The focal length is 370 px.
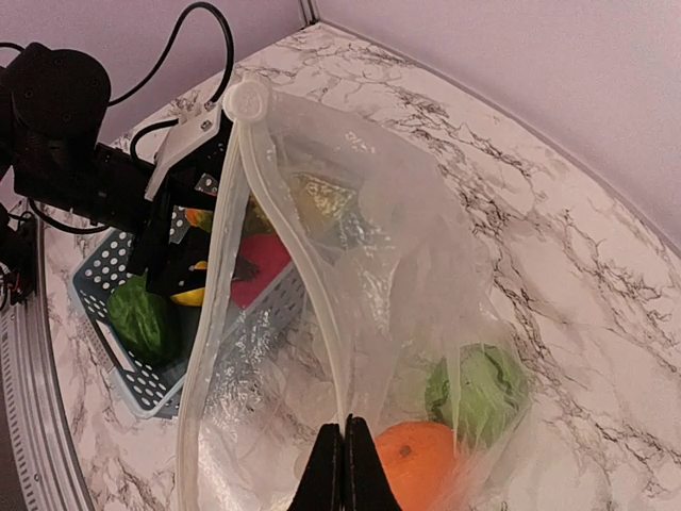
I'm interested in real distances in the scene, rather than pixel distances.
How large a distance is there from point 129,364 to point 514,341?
14.04 inches

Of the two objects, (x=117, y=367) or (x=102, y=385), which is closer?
(x=117, y=367)

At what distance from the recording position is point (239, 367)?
0.327m

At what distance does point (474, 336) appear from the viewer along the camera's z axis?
11.90 inches

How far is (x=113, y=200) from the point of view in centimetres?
21.9

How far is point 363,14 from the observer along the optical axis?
60.8 centimetres

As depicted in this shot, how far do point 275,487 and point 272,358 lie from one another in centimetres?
12.1

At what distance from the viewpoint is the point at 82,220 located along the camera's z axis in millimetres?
516

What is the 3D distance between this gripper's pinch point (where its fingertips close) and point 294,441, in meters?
0.234

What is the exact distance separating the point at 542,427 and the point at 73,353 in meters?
0.536

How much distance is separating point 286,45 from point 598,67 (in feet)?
1.897

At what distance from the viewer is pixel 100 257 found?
358 millimetres

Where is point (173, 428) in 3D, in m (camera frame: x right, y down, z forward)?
(-0.159, 0.177, 0.317)

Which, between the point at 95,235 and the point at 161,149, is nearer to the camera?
the point at 161,149

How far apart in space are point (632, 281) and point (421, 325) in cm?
24.5

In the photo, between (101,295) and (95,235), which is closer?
(101,295)

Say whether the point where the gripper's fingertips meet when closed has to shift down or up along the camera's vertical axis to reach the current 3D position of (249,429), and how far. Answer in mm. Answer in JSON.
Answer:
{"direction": "down", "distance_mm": 111}

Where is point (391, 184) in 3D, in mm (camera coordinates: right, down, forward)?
(59, -67, 358)

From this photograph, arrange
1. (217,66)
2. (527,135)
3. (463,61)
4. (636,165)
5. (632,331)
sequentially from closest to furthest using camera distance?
(632,331) < (636,165) < (527,135) < (463,61) < (217,66)

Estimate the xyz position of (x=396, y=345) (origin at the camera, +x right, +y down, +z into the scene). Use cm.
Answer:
(5.1, 7.4, 28.2)

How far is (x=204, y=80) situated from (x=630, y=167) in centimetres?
78.8

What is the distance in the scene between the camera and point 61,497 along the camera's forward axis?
0.935 feet

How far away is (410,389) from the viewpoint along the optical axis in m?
0.266

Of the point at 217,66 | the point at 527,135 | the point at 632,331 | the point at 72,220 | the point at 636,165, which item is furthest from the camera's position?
the point at 217,66

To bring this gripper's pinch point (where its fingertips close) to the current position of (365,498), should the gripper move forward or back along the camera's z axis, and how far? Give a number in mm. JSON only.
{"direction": "back", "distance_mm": 33}

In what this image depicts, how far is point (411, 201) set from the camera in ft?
1.174

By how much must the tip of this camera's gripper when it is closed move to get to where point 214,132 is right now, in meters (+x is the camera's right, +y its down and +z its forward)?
(-0.072, -0.124, 0.112)
